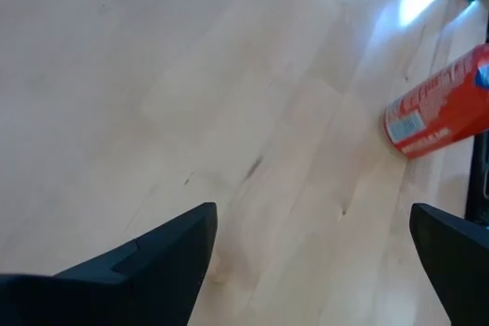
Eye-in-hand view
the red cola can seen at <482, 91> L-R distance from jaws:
13.7 centimetres right
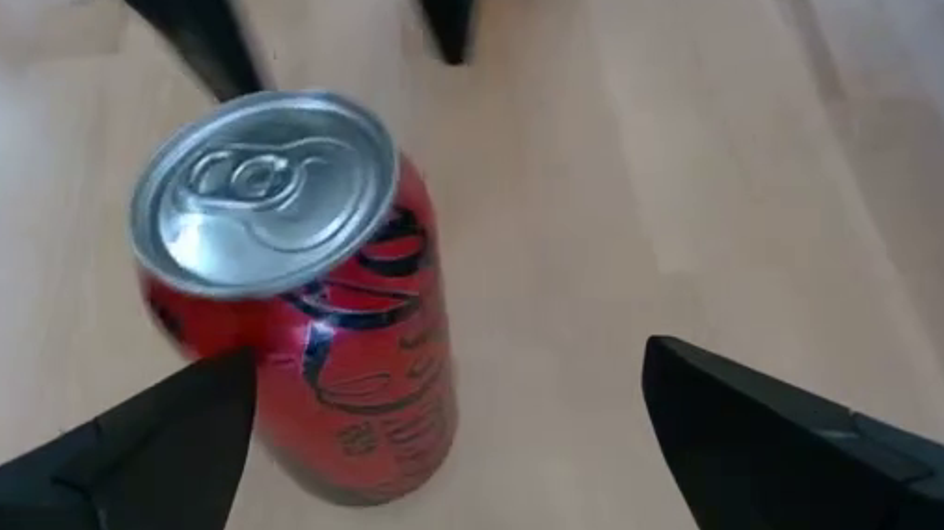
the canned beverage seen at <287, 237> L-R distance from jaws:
2.9 centimetres left
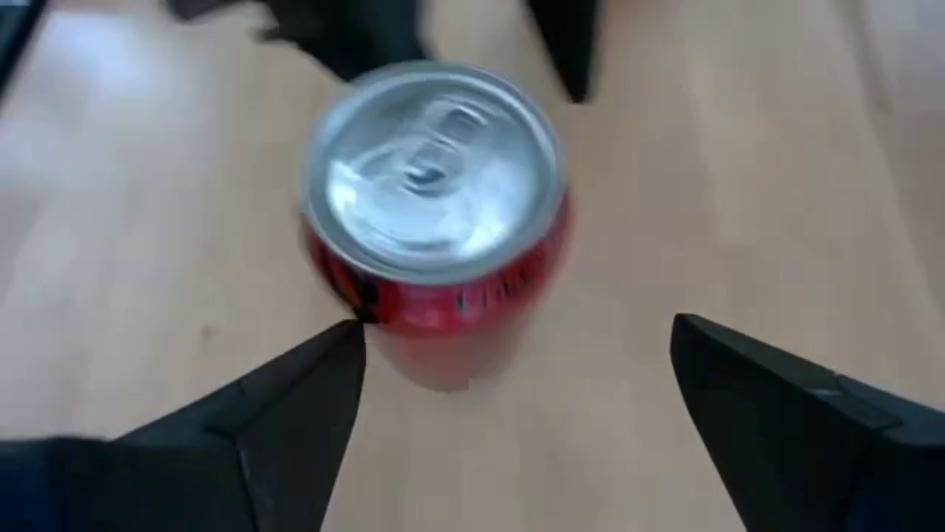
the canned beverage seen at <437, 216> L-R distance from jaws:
1.8 centimetres left
